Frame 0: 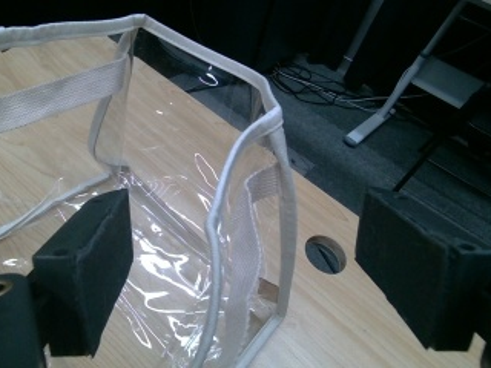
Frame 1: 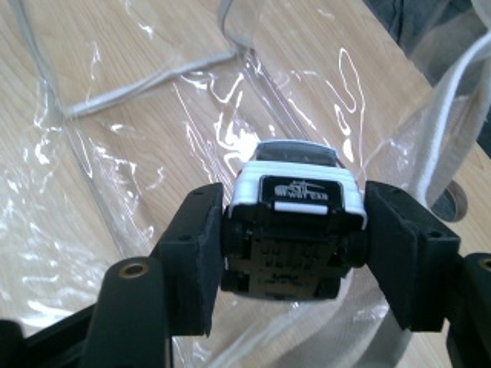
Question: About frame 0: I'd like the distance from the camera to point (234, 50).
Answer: 1.6 m

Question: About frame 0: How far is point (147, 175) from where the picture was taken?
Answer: 0.4 m

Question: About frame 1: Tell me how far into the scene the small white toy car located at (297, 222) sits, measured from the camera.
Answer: 0.1 m

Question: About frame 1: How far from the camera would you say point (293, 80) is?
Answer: 0.3 m

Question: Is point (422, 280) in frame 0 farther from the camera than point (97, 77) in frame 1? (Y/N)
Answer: N

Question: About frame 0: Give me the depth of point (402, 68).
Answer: 1.8 m

